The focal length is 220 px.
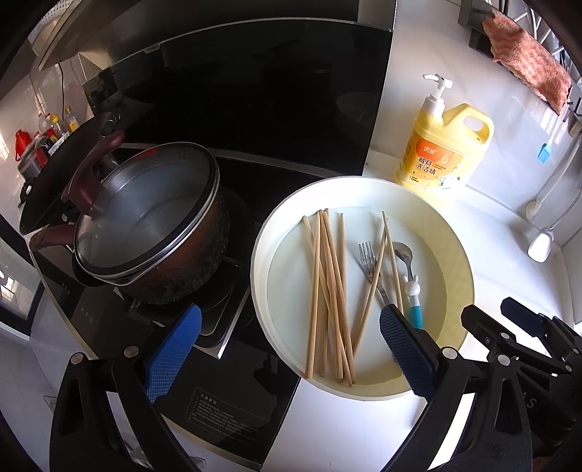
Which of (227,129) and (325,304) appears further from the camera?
(227,129)

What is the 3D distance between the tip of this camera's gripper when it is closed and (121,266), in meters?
0.142

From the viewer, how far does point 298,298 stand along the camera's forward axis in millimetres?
270

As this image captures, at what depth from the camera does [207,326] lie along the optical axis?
26.6 centimetres

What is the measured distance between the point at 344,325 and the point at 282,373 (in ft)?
0.322

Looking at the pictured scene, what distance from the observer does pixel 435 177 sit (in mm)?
316

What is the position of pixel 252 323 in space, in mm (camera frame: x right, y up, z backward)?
(-50, -105, -276)

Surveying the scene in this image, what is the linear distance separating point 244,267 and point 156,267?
115 mm

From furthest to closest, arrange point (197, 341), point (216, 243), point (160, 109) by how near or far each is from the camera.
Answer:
point (160, 109), point (197, 341), point (216, 243)

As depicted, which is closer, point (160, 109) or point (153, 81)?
point (153, 81)

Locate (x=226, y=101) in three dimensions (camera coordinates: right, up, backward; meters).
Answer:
(-0.121, 0.266, -0.344)

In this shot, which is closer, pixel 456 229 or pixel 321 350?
pixel 321 350

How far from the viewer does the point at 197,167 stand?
24.4 centimetres

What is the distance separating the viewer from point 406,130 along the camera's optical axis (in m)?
0.350

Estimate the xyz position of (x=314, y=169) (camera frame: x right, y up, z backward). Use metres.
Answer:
(0.046, 0.144, -0.415)

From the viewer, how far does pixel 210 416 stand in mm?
209

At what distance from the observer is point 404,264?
0.290 metres

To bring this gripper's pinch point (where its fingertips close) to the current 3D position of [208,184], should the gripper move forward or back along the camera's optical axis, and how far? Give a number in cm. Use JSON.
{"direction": "forward", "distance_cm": 6.0}

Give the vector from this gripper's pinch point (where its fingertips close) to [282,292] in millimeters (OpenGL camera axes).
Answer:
(-10, -27, -143)

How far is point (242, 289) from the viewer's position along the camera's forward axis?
29.5 centimetres

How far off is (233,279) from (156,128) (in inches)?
19.15

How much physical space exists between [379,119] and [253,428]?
539mm

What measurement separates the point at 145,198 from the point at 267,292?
233mm

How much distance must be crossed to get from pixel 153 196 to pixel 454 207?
0.568 m

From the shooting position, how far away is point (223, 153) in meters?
0.458

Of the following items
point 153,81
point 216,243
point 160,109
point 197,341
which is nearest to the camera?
point 216,243

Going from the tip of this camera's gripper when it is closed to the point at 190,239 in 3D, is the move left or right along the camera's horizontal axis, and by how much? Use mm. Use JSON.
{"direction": "left", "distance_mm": 85}
